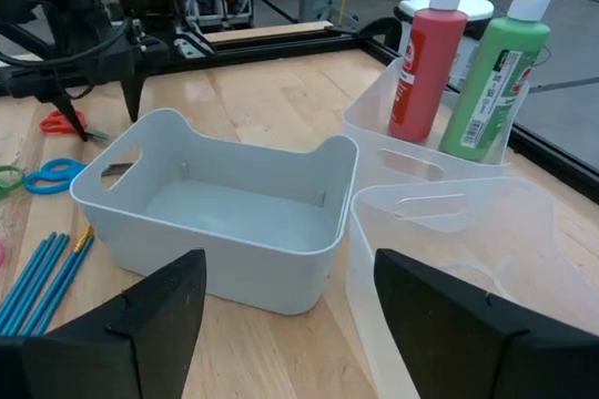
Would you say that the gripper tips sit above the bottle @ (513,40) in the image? No.
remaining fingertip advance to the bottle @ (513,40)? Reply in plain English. Measured along the approach axis, the fingertips are short of the bottle @ (513,40) by 24.9 centimeters.
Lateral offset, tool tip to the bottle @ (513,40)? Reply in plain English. Centering the tool tip on the bottle @ (513,40) calls for a sideways translation of 21.6 centimeters right.
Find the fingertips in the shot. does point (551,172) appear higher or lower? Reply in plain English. In the shot, point (551,172) appears higher than the fingertips.
